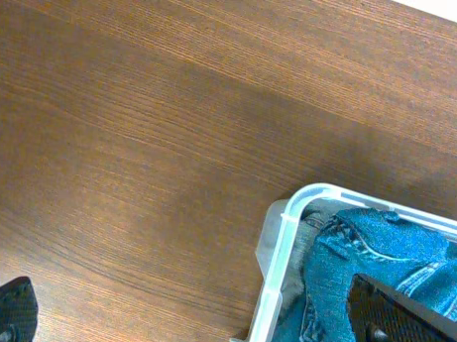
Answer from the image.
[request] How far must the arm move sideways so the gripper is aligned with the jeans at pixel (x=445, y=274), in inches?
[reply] right 8.4
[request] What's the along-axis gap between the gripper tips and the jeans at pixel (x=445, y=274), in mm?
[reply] 136
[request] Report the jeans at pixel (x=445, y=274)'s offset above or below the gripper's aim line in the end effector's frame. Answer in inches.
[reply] down 4.6
